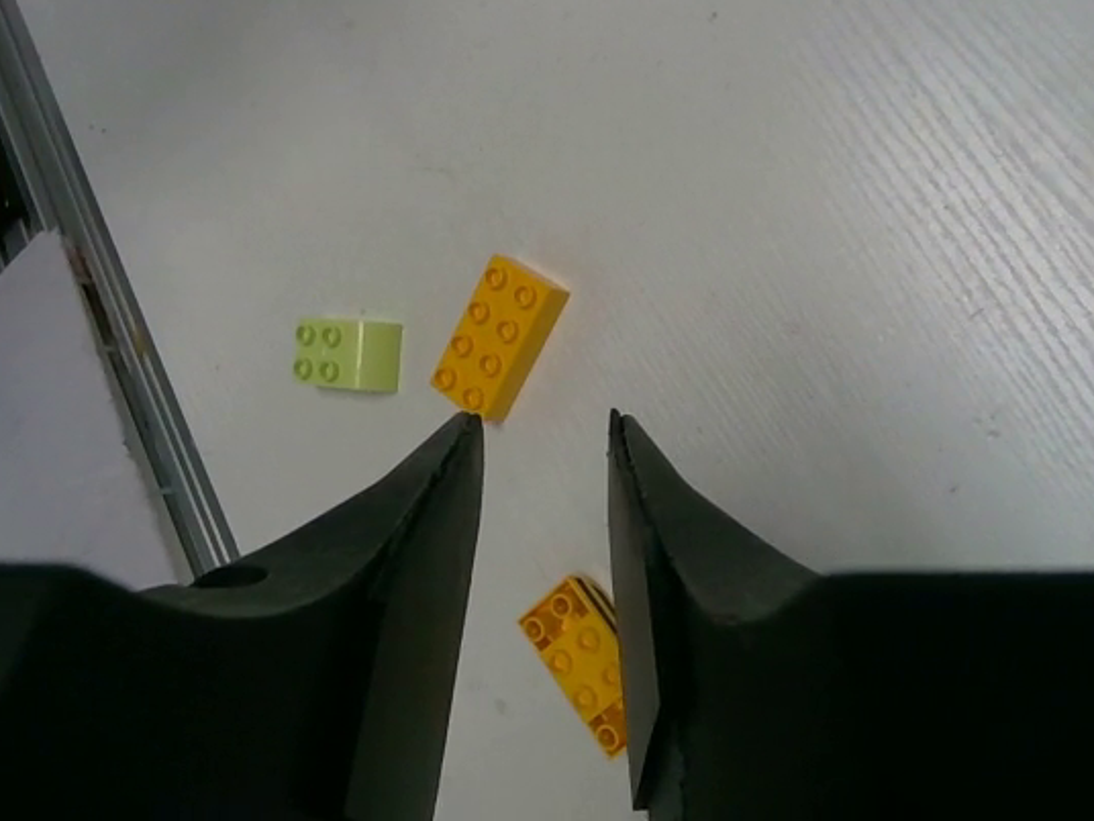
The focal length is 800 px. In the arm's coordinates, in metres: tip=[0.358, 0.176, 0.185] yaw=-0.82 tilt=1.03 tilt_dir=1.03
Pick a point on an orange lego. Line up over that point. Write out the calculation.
Orange lego: pixel (517, 305)
Going straight down, the gripper lands at: (746, 422)
Gap right in the picture ≈ -0.089 m
Gap up in the picture ≈ 0.046 m
Picture right, in the arm's axes = (cos(yaw), sin(yaw)) = (cos(-0.82), sin(-0.82)) = (0.682, -0.731)
Picture up, in the arm's axes = (-sin(yaw), cos(yaw)) = (0.731, 0.682)
Move = gap right × picture right + gap up × picture up = -0.089 × (0.682, -0.731) + 0.046 × (0.731, 0.682) = (-0.027, 0.096) m
Target = tip + move = (0.358, 0.176) + (-0.027, 0.096) = (0.331, 0.272) m
Length of the move = √((-0.027)² + 0.096²) = 0.100 m
Lined up before moving (within 0.02 m)? 0.100 ≥ 0.02, so no
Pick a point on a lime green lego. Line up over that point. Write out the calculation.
Lime green lego: pixel (343, 352)
Going straight down, the gripper lands at: (746, 422)
Gap right in the picture ≈ -0.181 m
Gap up in the picture ≈ 0.030 m
Picture right, in the arm's axes = (cos(yaw), sin(yaw)) = (cos(-0.82), sin(-0.82)) = (0.682, -0.731)
Picture up, in the arm's axes = (-sin(yaw), cos(yaw)) = (0.731, 0.682)
Move = gap right × picture right + gap up × picture up = -0.181 × (0.682, -0.731) + 0.030 × (0.731, 0.682) = (-0.102, 0.153) m
Target = tip + move = (0.358, 0.176) + (-0.102, 0.153) = (0.256, 0.329) m
Length of the move = √((-0.102)² + 0.153²) = 0.184 m
Lined up before moving (within 0.02 m)? 0.184 ≥ 0.02, so no
